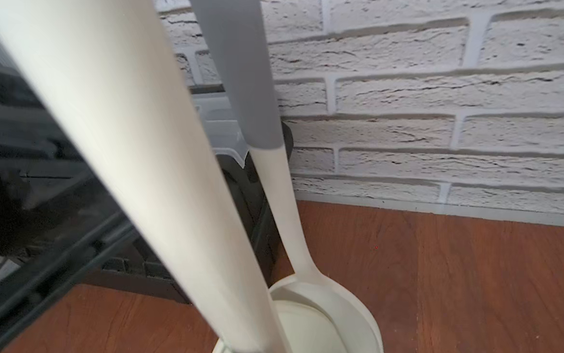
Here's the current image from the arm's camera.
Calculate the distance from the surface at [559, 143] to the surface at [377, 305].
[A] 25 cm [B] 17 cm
[A] 25 cm
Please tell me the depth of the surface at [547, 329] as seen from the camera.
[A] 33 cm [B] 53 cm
[A] 33 cm
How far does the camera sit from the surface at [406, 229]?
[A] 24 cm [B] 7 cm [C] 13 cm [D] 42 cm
[D] 42 cm
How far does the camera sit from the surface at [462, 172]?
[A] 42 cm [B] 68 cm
[A] 42 cm
